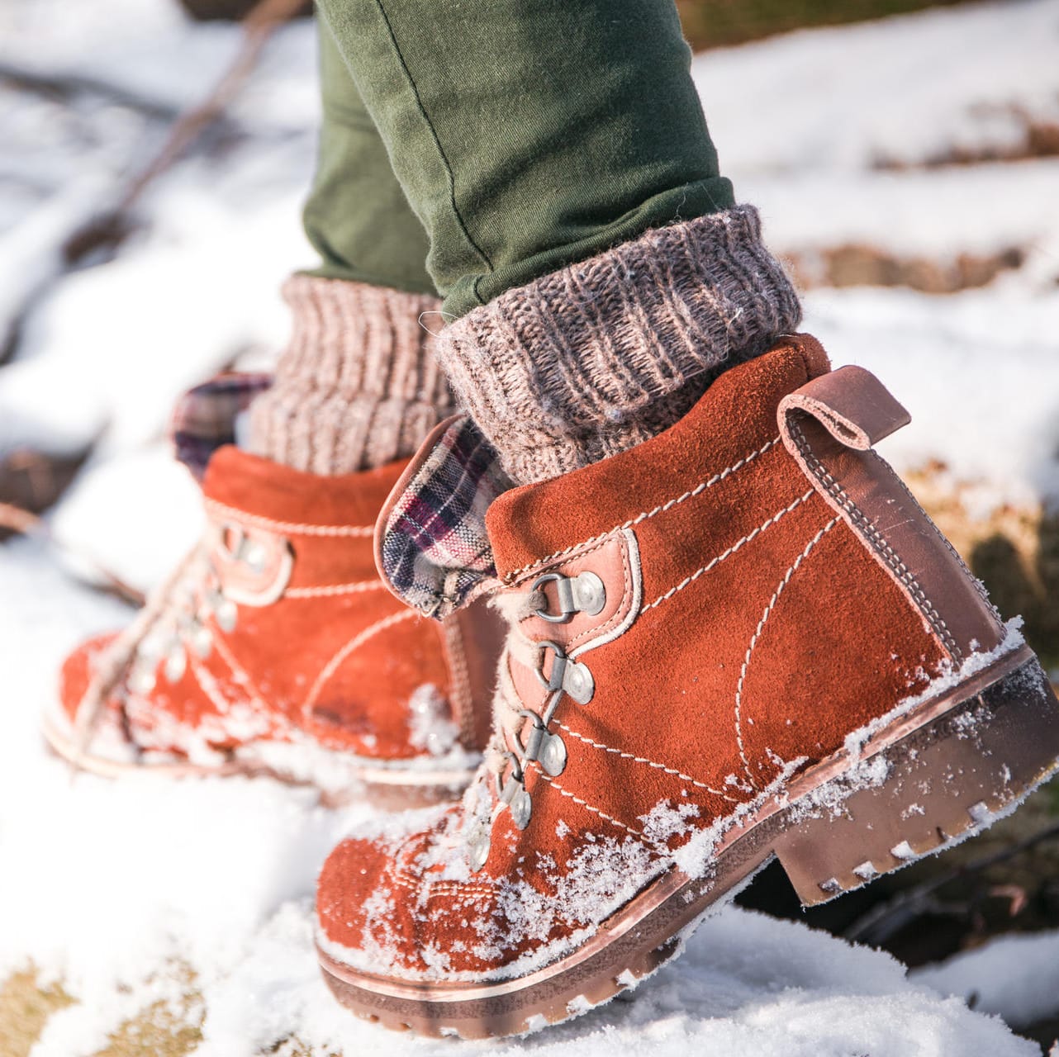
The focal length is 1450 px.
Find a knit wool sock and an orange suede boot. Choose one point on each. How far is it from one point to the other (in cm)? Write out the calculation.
Knit wool sock: pixel (618, 342), depth: about 49.3 cm
Orange suede boot: pixel (284, 652), depth: about 64.8 cm
Difference in the image plane: about 18.4 cm
Depth difference = 64.8 - 49.3 = 15.5 cm
Straight-line distance = sqrt(difference in the image plane^2 + depth difference^2) = sqrt(18.4^2 + 15.5^2) = 24.1 cm
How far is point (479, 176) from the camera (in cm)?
48.7
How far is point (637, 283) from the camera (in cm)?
48.9
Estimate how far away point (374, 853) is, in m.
0.565
